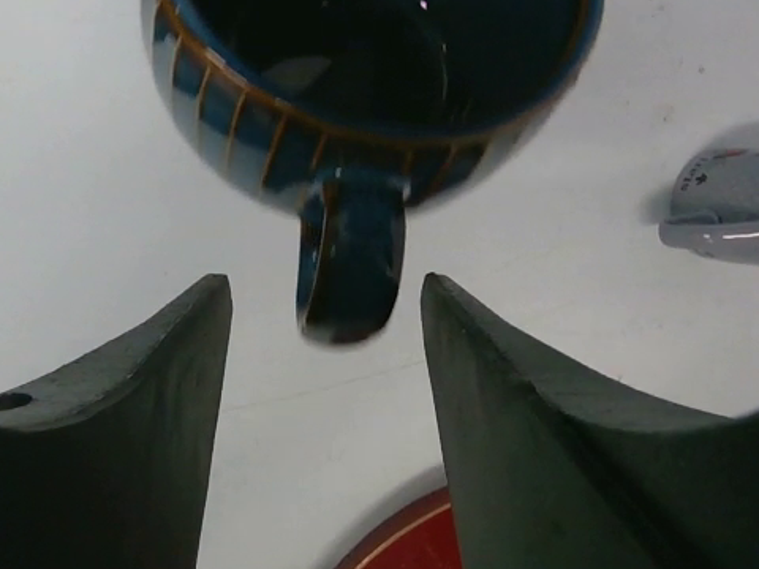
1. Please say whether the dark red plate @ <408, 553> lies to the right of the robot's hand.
yes
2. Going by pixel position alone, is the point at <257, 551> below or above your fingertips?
below
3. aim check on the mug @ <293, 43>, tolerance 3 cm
no
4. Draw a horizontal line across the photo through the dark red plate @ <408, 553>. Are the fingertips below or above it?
above
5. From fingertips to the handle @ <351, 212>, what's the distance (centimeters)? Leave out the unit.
5.4
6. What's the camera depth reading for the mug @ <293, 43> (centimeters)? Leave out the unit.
13.7
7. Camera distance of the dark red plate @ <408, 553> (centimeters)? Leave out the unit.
35.0
